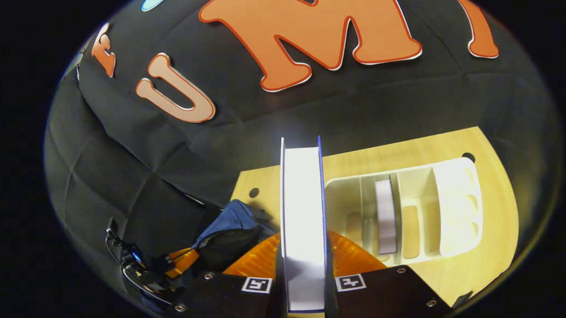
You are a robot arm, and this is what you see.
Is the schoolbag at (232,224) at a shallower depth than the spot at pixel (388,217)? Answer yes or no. No.
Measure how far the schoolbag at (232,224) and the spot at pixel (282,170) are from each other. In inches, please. 21.0
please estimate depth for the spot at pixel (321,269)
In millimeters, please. 98
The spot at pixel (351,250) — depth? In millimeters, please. 98
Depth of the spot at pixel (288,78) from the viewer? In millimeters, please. 346
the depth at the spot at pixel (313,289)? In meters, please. 0.090
